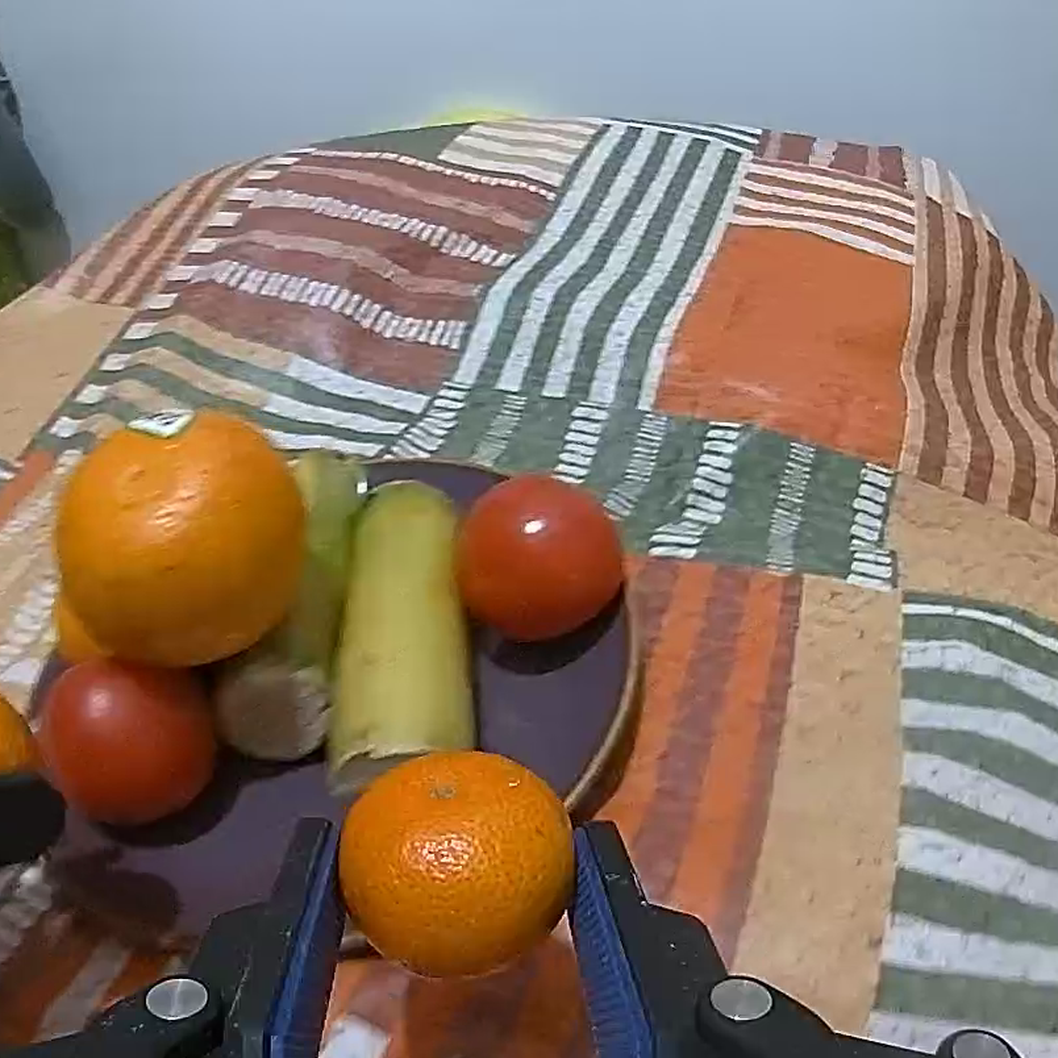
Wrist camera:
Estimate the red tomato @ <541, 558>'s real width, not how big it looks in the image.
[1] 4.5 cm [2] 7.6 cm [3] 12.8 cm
1

